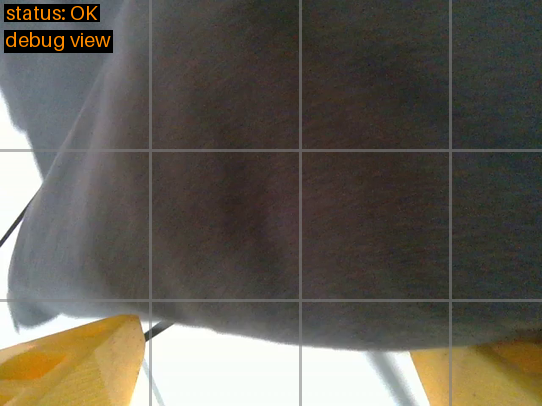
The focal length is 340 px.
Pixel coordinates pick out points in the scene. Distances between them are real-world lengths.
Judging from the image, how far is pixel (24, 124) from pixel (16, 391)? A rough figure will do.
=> 181 millimetres
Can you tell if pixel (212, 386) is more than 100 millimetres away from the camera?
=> yep
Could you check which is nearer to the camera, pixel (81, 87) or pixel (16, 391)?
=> pixel (16, 391)
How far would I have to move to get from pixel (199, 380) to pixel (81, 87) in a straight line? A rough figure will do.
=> 145 millimetres
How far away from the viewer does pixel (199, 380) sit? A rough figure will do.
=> 134 millimetres
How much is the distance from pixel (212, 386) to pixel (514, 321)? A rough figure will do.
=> 108 millimetres
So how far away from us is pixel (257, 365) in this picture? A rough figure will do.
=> 120 millimetres
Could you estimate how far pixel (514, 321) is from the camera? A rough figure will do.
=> 66 millimetres
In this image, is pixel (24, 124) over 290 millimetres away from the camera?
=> nope
